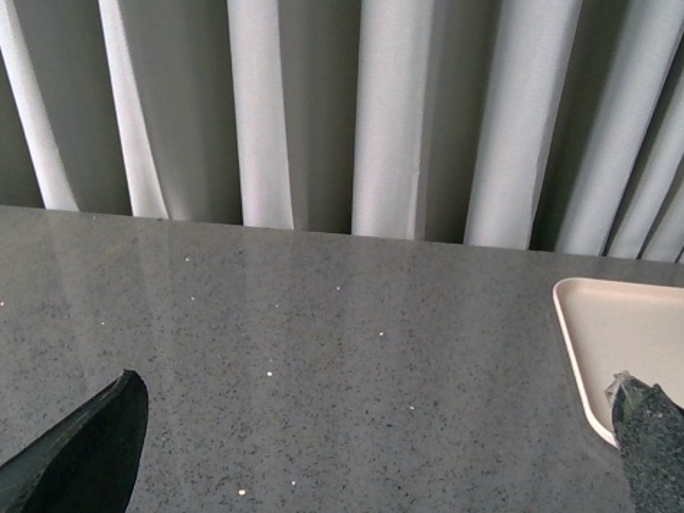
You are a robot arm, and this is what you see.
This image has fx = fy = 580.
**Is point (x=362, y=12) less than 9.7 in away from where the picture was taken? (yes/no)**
No.

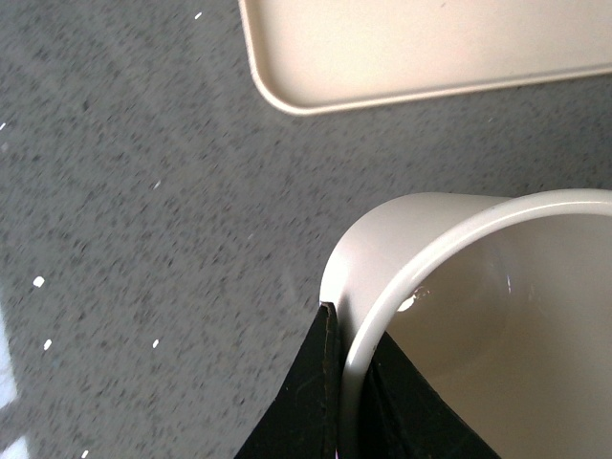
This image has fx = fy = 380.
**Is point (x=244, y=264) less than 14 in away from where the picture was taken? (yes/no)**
Yes.

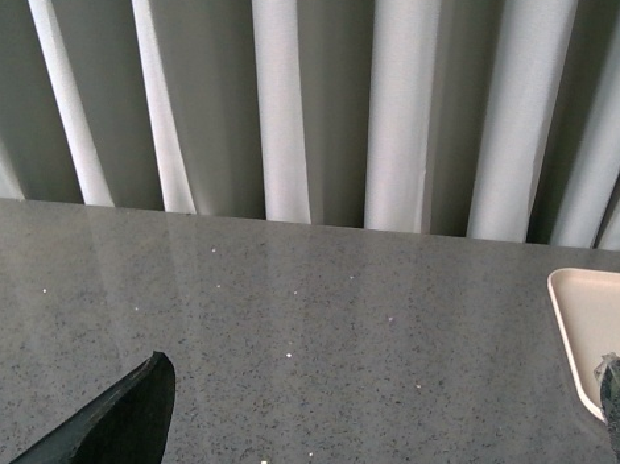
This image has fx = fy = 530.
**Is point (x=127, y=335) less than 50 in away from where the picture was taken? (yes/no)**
Yes.

